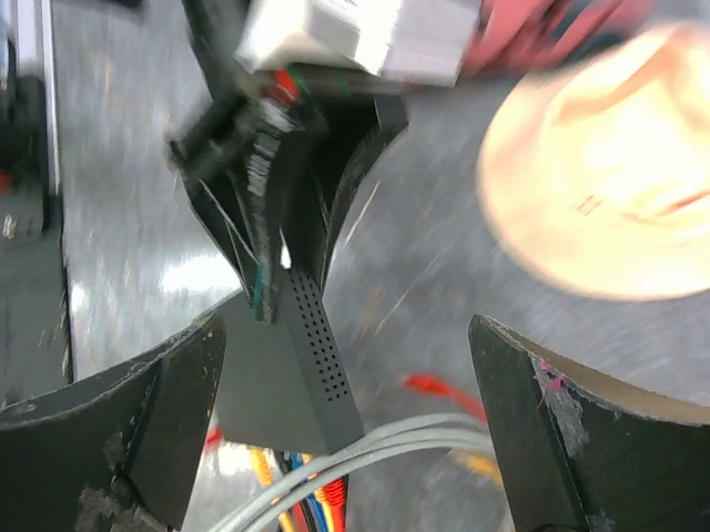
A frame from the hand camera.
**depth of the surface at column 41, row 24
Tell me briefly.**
Approximately 50.7 cm.

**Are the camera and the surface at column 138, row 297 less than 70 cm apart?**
yes

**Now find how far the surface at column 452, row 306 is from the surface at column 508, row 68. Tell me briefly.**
Somewhere around 24.2 cm.

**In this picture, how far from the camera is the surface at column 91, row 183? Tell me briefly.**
About 46.8 cm.

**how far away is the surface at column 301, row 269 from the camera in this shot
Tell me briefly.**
Looks like 24.3 cm.

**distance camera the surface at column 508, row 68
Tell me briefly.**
Roughly 42.6 cm.

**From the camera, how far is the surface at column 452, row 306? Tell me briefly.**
Estimated at 41.4 cm.

